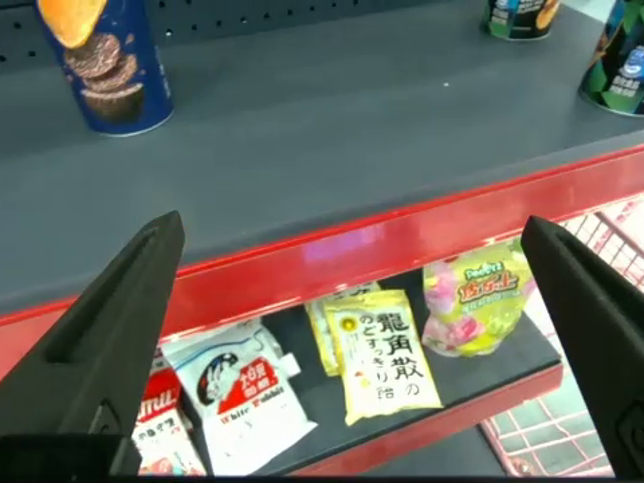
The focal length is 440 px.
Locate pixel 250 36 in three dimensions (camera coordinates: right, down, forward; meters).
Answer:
(-0.074, -0.212, 0.459)

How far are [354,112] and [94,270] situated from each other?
0.704 feet

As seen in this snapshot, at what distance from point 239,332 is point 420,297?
294mm

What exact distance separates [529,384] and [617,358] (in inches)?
25.07

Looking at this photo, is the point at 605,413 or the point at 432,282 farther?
the point at 432,282

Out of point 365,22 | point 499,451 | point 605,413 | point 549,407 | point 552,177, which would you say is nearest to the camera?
point 605,413

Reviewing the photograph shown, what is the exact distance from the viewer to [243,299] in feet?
0.80

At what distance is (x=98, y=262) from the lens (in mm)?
235

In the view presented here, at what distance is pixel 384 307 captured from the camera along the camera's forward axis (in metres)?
0.69

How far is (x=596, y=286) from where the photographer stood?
0.10 metres

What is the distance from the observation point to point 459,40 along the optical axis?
0.44m

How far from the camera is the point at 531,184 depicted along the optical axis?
0.931 feet

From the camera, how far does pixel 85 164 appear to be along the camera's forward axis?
30.5cm

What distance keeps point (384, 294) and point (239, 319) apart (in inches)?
18.89

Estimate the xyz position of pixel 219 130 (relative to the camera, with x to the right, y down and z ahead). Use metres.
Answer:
(-0.076, -0.082, 0.327)

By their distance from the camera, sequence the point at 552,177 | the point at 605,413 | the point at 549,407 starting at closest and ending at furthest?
1. the point at 605,413
2. the point at 552,177
3. the point at 549,407

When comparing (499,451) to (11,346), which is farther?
(499,451)

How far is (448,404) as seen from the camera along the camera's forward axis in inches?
23.96

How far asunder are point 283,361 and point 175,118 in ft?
1.25

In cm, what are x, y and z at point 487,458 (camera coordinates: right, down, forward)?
(35.3, 46.1, 92.7)

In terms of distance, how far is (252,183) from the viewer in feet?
0.92

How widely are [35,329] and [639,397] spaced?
24.5cm

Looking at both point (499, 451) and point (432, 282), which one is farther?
point (499, 451)
